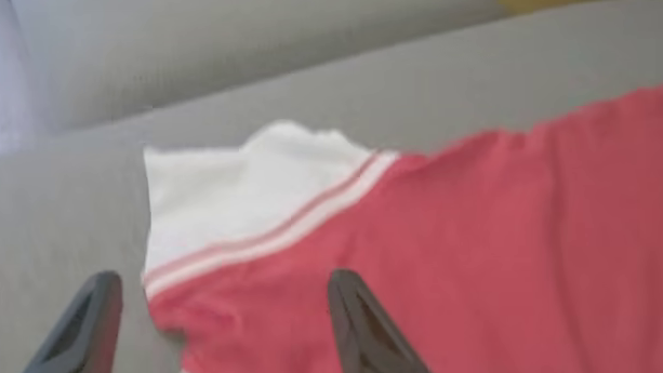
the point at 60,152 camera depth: 0.324 metres
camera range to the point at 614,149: 0.330 metres
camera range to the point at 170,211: 0.273 metres
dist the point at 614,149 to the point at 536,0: 0.499 metres
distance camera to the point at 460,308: 0.230 metres
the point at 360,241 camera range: 0.254 metres
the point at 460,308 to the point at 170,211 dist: 0.149 metres
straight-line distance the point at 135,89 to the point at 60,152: 0.208 metres
